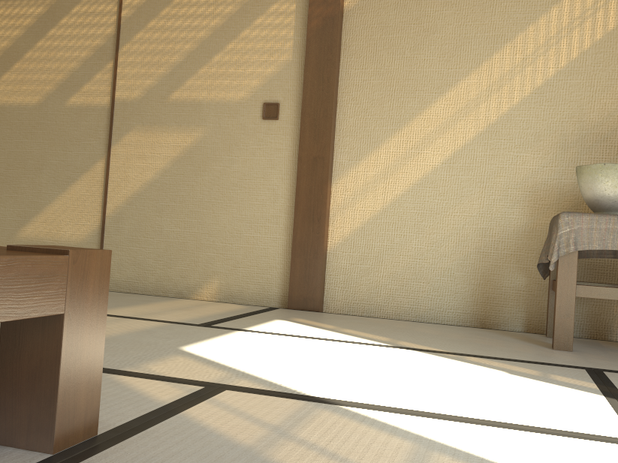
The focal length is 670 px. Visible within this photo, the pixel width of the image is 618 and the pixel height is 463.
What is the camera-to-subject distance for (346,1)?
3821 millimetres

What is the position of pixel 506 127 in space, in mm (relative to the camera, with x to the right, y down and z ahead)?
(1057, -555, 3551)

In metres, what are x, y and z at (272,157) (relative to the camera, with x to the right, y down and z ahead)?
(-0.22, -0.43, 3.92)

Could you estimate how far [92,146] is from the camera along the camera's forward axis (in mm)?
4297

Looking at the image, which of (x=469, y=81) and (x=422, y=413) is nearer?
(x=422, y=413)

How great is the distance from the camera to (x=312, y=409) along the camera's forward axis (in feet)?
5.13

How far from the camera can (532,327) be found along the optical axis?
3.48 metres

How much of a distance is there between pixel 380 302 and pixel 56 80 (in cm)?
258

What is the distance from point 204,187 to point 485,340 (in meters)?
1.92

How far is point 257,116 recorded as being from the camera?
396 centimetres

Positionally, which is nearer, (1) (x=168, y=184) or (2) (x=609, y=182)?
(2) (x=609, y=182)

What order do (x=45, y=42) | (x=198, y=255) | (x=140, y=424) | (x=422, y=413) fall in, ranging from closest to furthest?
(x=140, y=424), (x=422, y=413), (x=198, y=255), (x=45, y=42)

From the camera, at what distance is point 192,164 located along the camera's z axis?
407cm

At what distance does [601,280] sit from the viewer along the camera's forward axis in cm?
340

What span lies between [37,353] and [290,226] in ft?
9.04

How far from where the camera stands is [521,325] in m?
3.50

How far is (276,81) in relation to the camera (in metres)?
3.93

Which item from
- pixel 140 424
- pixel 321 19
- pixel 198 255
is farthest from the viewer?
pixel 198 255

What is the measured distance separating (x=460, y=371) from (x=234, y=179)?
2179 millimetres

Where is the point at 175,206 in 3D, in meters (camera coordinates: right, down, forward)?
(-0.82, -0.15, 4.09)

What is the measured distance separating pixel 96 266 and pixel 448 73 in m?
2.84

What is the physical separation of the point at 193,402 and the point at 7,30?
388cm
